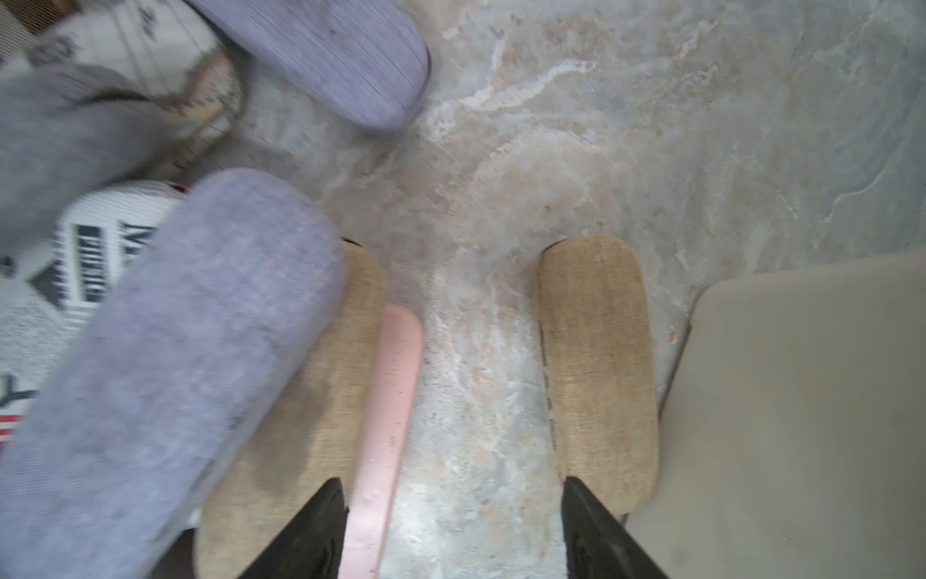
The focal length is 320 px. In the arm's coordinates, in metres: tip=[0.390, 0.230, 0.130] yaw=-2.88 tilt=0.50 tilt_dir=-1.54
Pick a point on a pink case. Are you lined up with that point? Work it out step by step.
Pink case: at (387, 420)
Where the gripper would land: (427, 394)
Offset right in the image ~ -0.023 m
Offset up in the image ~ -0.006 m
Image right, in the arm's axes = (cos(yaw), sin(yaw)) = (cos(-2.88), sin(-2.88)) = (-0.966, -0.259)
Image up, in the arm's axes = (-sin(yaw), cos(yaw)) = (0.259, -0.966)
Move = offset right * image right + offset up * image up = -0.023 * (-0.966, -0.259) + (-0.006) * (0.259, -0.966) = (0.021, 0.012) m
Target = tip + move = (0.390, 0.230) + (0.021, 0.012) = (0.411, 0.242) m
Distance to move = sqrt(0.021**2 + 0.012**2) = 0.024 m
Lined up (within 0.02 m)? 0.024 >= 0.02, so no
